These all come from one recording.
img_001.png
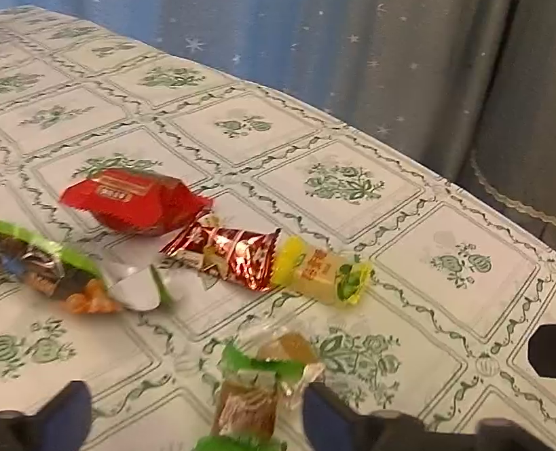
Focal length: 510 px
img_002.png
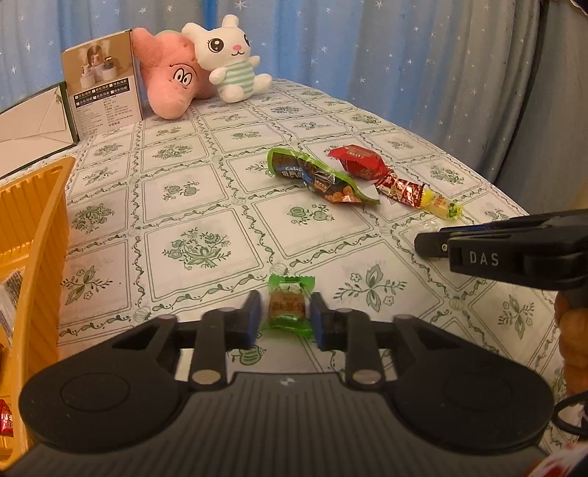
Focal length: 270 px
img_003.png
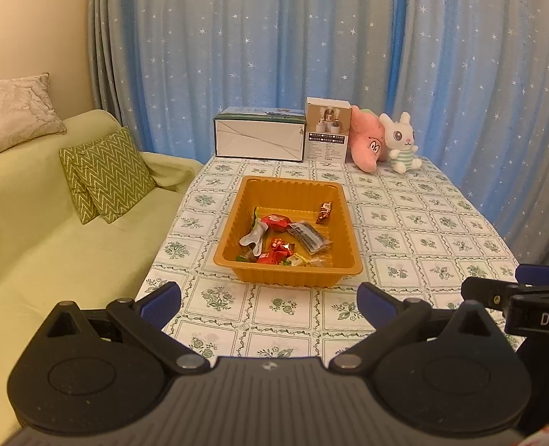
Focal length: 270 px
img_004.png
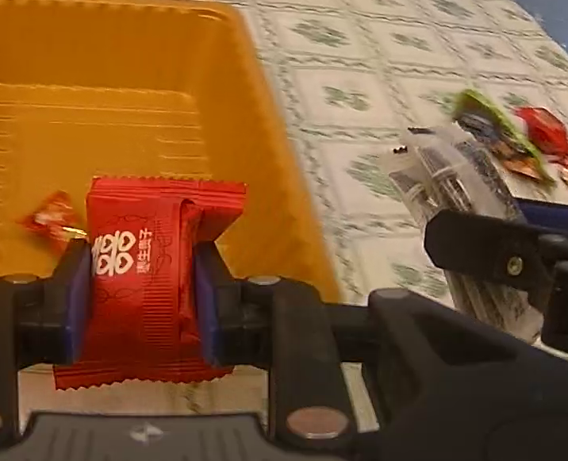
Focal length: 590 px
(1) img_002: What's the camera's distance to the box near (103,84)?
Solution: 34.9 cm.
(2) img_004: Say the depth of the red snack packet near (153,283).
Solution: 13.5 cm.
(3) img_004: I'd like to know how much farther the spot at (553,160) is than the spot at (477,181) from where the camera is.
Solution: 28.8 cm.
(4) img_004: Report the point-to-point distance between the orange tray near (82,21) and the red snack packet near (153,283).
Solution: 29.9 cm.
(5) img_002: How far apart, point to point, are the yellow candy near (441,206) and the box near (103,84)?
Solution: 53.9 cm.
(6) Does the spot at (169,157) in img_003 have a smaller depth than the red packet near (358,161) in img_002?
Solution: No.
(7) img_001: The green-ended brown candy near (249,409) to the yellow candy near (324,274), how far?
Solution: 8.1 cm.
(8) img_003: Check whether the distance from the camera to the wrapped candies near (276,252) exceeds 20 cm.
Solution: Yes.
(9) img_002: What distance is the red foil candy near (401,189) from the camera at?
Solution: 25.1 cm.
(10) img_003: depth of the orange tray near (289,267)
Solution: 36.9 cm.
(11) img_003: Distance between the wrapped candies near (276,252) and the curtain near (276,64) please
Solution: 87.3 cm.
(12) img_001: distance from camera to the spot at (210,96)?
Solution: 37.5 cm.
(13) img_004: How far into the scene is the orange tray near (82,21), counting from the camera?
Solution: 36.9 cm.
